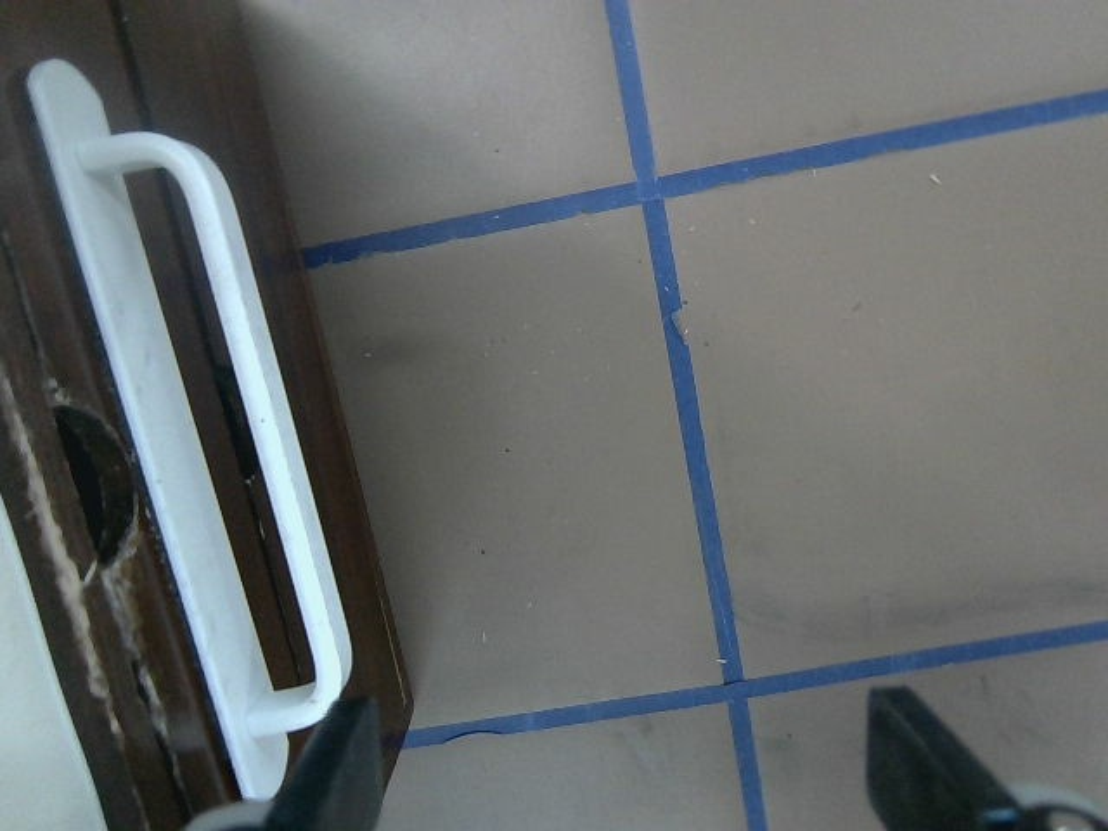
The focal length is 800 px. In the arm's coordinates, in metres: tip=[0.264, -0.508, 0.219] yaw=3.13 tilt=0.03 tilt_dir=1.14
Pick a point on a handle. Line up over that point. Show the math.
Handle: pixel (90, 160)
Where the gripper would land: (593, 478)
Offset right in the image ≈ -0.124 m
Offset up in the image ≈ 0.119 m
Image right, in the arm's axes = (cos(yaw), sin(yaw)) = (cos(3.13), sin(3.13)) = (-1.000, 0.012)
Image up, in the arm's axes = (-sin(yaw), cos(yaw)) = (-0.012, -1.000)
Move = offset right · image right + offset up · image up = -0.124 · (-1.000, 0.012) + 0.119 · (-0.012, -1.000) = (0.123, -0.120) m
New position = tip + move = (0.264, -0.508) + (0.123, -0.120) = (0.387, -0.628) m
Distance to move = √(0.123² + (-0.120)²) = 0.172 m
Lined up before the move (within 0.02 m)? 0.172 ≥ 0.02, so no
